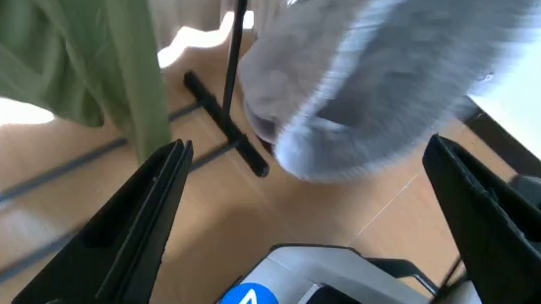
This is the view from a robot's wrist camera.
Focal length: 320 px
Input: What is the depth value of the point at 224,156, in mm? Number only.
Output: 871
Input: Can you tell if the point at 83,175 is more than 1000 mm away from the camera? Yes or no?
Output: no
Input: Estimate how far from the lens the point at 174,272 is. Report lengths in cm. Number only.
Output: 71.8
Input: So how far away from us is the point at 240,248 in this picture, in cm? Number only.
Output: 77.8
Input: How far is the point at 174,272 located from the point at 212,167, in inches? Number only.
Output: 10.7
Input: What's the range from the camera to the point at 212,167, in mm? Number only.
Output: 850
